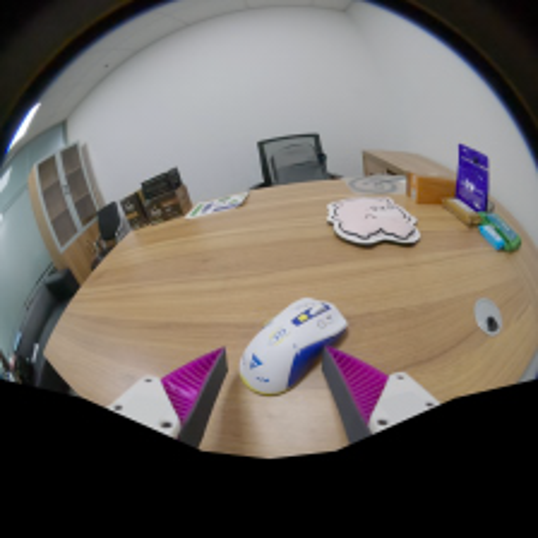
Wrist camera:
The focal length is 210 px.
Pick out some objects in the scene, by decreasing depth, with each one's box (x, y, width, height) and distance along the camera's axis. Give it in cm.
1. black mesh office chair: [96, 202, 26, 60]; 196.9 cm
2. black mesh office chair: [252, 134, 87, 56]; 118.7 cm
3. wooden cabinet: [363, 151, 93, 29]; 108.6 cm
4. dark brown box: [120, 192, 29, 39]; 67.4 cm
5. dark brown box: [144, 192, 39, 31]; 66.7 cm
6. colorful paper sheet: [185, 192, 65, 27]; 65.9 cm
7. orange cardboard box: [406, 173, 50, 31]; 39.7 cm
8. pink cat-shaped mouse pad: [327, 197, 93, 48]; 38.5 cm
9. white computer mouse: [240, 298, 108, 96]; 17.4 cm

